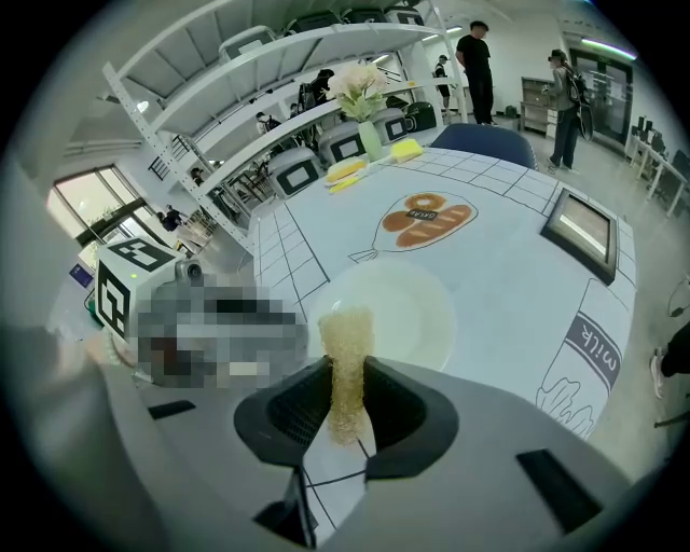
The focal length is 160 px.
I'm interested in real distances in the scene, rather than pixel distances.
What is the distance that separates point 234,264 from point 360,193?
2.68 m

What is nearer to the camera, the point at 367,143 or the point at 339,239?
the point at 339,239

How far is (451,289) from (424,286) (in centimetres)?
2.9

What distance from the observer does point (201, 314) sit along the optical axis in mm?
109

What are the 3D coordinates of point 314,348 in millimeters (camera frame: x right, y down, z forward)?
(-37, 78, 168)

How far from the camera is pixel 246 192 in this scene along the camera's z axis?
3.37 meters

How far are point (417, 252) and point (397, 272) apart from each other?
4.2 cm

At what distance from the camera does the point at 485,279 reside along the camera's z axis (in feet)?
0.46

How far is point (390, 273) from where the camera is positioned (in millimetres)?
185

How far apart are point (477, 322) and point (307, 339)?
176mm

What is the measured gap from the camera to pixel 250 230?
886 mm

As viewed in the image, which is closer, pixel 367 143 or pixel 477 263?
pixel 477 263

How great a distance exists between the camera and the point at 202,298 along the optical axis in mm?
125

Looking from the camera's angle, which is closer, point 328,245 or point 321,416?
point 321,416

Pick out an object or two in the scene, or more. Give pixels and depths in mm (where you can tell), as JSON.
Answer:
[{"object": "bread drawing", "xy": [452, 219], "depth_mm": 202}, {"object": "small dark label", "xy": [422, 215], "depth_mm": 231}, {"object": "drawn carton", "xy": [578, 397]}]

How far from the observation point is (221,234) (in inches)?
132.20

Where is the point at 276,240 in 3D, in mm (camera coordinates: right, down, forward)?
(-179, -93, 383)

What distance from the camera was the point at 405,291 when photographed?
0.549 ft
